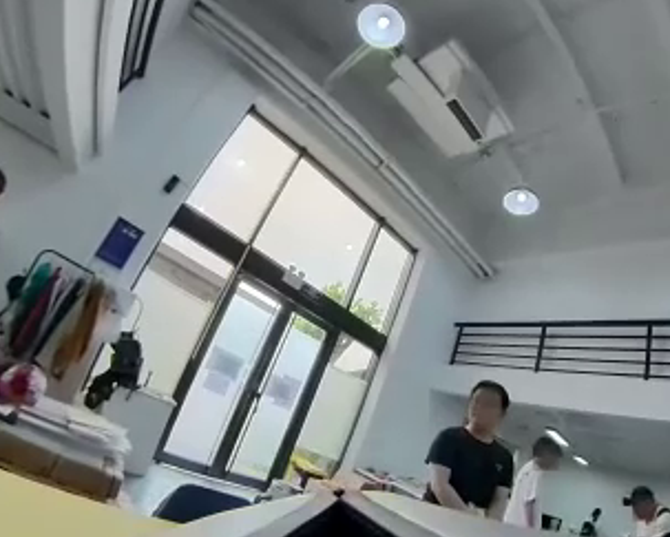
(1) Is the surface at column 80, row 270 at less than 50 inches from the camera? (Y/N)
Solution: N
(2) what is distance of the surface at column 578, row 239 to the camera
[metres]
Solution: 4.943 metres, roughly.
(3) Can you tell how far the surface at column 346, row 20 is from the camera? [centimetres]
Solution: Close to 424.4 centimetres.
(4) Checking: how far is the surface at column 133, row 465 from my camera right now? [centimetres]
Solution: Approximately 241.6 centimetres.
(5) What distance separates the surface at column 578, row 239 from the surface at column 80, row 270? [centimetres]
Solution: Straight line: 668.8 centimetres.
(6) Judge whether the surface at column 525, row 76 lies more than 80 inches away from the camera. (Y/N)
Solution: Y
